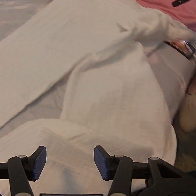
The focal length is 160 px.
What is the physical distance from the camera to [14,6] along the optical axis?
23.91 inches

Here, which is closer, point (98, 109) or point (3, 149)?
point (3, 149)

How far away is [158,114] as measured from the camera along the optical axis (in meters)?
0.270

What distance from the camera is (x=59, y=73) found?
0.320 m

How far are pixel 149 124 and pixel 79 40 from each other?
0.266m

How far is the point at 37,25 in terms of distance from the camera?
43.0 centimetres

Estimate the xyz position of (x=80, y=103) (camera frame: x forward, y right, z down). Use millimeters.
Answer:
(280, -30, 10)

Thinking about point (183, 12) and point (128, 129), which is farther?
point (183, 12)

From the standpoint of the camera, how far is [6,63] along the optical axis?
0.339 meters

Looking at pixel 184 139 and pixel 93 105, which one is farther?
pixel 184 139

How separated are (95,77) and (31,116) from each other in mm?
141

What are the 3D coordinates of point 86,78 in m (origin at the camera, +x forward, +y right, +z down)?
(0.316, -0.021, -0.038)

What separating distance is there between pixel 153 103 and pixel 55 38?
28.9cm

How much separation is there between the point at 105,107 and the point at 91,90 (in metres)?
0.043

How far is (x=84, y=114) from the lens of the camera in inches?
10.55

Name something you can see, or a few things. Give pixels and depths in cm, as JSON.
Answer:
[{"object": "phone", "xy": [181, 47], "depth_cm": 40.7}, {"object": "white crinkled garment", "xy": [48, 57], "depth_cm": 35.4}]

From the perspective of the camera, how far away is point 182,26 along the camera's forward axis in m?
0.460

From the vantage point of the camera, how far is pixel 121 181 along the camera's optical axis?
0.071m
